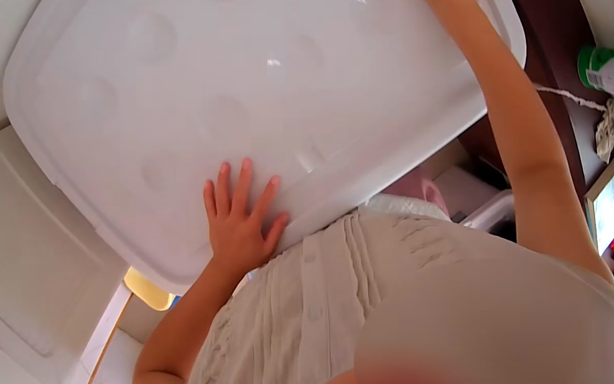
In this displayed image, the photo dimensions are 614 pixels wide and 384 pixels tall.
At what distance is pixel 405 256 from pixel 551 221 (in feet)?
0.522

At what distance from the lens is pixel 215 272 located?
1.473 feet

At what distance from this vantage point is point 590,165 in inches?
17.66

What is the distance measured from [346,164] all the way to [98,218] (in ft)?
1.405

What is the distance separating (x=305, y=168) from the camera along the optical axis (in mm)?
436

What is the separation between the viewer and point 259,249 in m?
0.449

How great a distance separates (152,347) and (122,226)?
0.218m

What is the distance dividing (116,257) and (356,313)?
0.506 metres

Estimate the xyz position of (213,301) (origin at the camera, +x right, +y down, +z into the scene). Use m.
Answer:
(-0.135, 0.162, 0.427)

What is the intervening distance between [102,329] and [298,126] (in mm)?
1396

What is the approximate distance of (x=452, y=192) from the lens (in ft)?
4.043

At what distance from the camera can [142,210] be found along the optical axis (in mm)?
454

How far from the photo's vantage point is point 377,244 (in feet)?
1.091

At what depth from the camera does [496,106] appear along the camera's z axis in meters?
0.313

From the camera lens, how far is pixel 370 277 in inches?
11.87

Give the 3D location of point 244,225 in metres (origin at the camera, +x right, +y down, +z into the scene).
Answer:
(-0.088, 0.047, 0.438)

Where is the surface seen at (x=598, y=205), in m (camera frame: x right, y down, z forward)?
(0.638, 0.043, 0.464)
